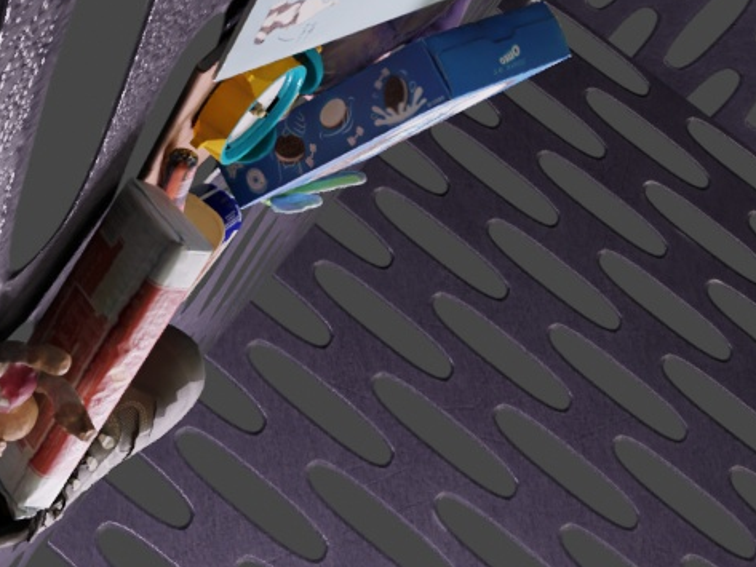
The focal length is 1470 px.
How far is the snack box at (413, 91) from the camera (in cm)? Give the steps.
Edge pixels: (216, 188), (556, 18)
True size ≈ 31.0 cm
Size in the image = √((556 − 216)² + (188 − 18)²) = 380 px
Distance from the camera = focal length × true size / size in the image = 1470 × 31.0 / 380 = 119.9 cm
